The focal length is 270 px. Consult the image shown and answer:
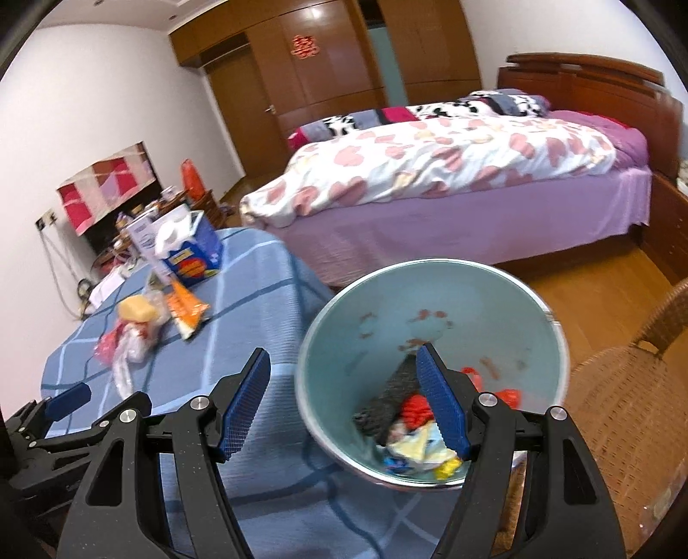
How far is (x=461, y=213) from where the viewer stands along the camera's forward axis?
72.4 centimetres

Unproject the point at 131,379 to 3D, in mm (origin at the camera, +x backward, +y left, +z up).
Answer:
(-238, 259, -121)

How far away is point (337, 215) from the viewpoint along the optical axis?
759 millimetres

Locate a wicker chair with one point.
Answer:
[624,409]

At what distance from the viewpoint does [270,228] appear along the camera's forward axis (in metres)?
0.791

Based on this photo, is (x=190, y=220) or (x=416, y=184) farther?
(x=416, y=184)

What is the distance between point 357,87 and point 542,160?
2.727 meters

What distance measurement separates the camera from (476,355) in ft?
0.977

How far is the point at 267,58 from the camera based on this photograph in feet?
7.282

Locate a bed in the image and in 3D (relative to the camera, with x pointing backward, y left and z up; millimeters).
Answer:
(452, 172), at (-653, -313, 306)

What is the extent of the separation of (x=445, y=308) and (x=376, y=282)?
9.2cm

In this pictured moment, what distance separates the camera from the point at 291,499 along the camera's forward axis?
0.503ft

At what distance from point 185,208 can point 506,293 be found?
0.405m

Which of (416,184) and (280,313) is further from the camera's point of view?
(416,184)

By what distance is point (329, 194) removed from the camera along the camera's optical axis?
725 millimetres

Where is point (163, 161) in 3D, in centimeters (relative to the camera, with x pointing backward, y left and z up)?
(-196.5, 172.2, 117.2)

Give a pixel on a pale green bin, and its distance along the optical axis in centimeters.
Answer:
[495,301], 23.8 centimeters

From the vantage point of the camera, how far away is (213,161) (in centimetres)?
295.9

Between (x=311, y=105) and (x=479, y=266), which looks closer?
(x=479, y=266)

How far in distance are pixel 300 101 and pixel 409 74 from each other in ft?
4.522
